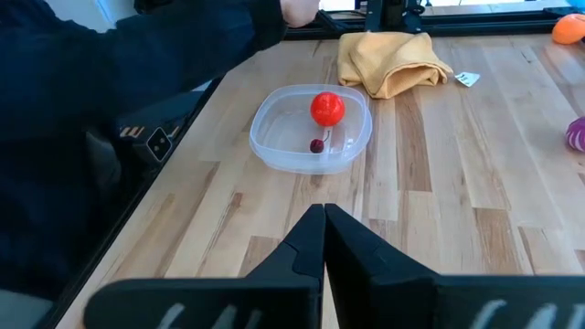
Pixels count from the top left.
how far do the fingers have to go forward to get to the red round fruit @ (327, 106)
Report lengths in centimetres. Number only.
36.3

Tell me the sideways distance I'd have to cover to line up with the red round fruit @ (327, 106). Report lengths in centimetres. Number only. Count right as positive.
3.5

